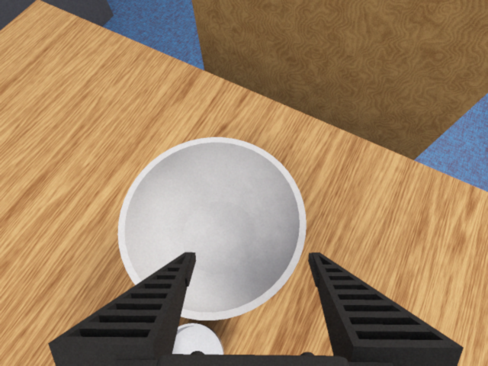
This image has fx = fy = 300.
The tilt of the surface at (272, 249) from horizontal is 48 degrees.
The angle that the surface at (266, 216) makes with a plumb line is 45 degrees.
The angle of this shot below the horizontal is 67 degrees.
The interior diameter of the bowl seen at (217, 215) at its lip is 0.13 metres.
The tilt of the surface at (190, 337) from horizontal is 0 degrees.
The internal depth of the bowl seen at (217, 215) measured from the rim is 0.06 metres.
